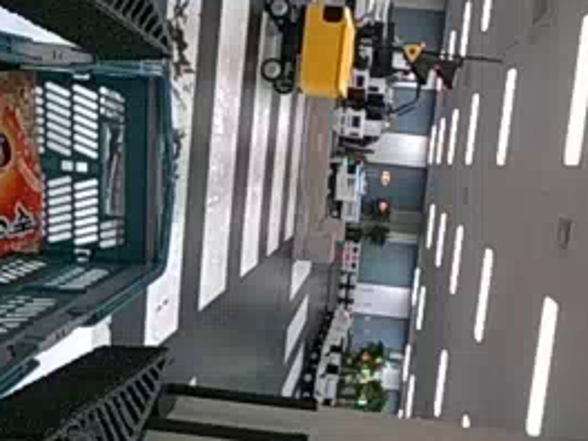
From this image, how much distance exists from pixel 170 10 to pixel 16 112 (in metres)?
2.194

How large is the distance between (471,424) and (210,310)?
4.349m

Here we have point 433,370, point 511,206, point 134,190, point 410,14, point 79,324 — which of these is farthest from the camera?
point 410,14

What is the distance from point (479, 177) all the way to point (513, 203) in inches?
79.88

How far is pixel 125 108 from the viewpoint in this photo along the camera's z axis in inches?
18.32

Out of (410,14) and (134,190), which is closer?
(134,190)

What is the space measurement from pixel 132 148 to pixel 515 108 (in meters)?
6.064

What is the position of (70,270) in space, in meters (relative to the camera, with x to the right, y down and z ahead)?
(-0.202, 0.045, 0.471)

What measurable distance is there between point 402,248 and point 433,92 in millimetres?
4658

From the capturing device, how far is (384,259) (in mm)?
14355

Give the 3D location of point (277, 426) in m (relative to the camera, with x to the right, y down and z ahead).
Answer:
(-0.088, 1.228, 2.948)

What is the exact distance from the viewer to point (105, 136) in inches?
18.63

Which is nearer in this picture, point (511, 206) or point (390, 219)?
point (511, 206)

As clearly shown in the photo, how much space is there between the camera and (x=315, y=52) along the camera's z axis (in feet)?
13.275

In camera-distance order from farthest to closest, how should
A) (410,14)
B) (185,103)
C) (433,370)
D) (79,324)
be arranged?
(410,14)
(433,370)
(185,103)
(79,324)

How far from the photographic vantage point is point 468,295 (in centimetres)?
713.7

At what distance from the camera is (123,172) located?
1.592 ft

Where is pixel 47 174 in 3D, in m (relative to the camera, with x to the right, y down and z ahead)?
(-0.230, -0.044, 0.485)

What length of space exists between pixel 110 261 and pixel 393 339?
14538 millimetres

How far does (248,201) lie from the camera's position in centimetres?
419.8

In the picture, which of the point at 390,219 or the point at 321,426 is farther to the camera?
the point at 390,219

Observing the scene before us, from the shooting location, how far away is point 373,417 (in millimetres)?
3004

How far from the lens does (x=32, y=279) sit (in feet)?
1.479
